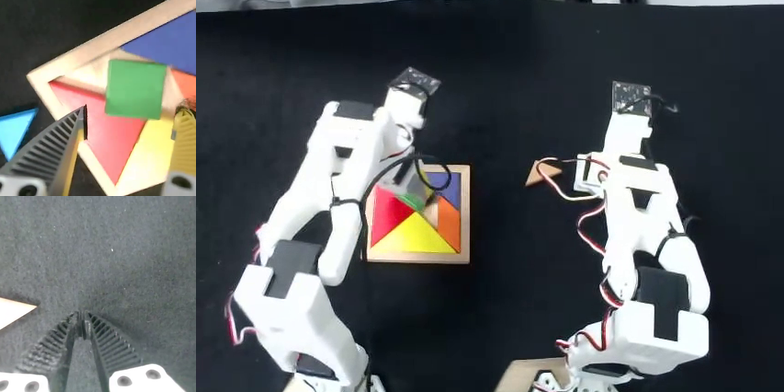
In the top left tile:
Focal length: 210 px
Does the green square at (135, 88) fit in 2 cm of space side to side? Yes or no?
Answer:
No.
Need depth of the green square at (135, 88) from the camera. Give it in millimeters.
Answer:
132 mm.
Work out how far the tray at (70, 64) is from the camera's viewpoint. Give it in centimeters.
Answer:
13.3 cm.
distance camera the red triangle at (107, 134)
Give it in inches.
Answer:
5.8 in.
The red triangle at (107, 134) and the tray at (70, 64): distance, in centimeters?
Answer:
5.5 cm.
